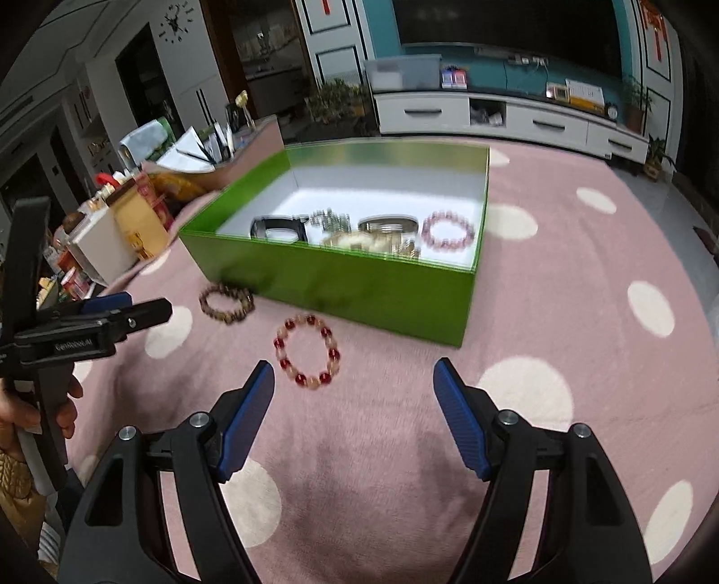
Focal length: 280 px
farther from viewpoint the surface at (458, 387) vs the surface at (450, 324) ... The surface at (450, 324)
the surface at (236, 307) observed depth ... 249 millimetres
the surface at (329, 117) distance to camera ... 1688 millimetres
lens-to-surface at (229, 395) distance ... 87 millimetres
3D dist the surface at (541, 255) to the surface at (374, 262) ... 184 millimetres
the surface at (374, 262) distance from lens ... 150 millimetres
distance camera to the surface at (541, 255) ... 221 millimetres
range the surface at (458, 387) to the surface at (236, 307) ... 219 millimetres
